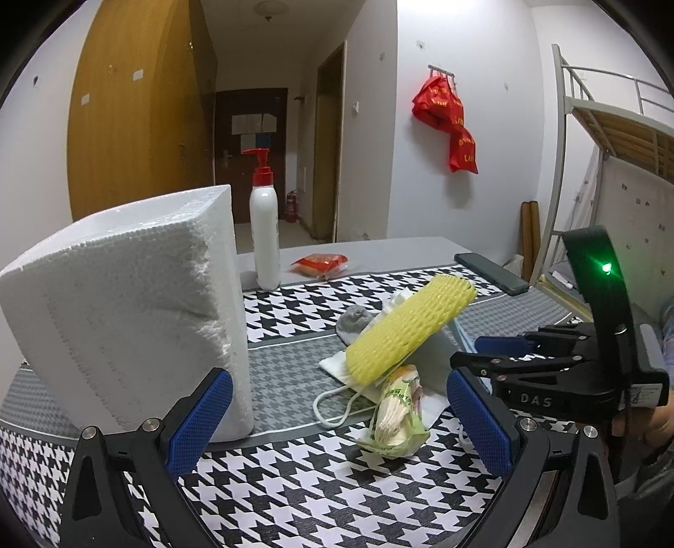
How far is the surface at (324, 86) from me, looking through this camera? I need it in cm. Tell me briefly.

The range from the camera to the surface at (324, 86) is 207.8 cm.

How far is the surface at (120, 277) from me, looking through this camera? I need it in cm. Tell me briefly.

The range from the camera to the surface at (120, 277) is 8.6 cm.

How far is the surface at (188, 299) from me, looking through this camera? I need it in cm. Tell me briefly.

The range from the camera to the surface at (188, 299) is 10.5 cm.

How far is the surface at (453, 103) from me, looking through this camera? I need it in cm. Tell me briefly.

The range from the camera to the surface at (453, 103) is 104.2 cm.

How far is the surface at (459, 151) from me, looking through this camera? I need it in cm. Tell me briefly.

The range from the camera to the surface at (459, 151) is 123.2 cm.

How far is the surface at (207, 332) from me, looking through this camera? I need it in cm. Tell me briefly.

The range from the camera to the surface at (207, 332) is 11.6 cm.

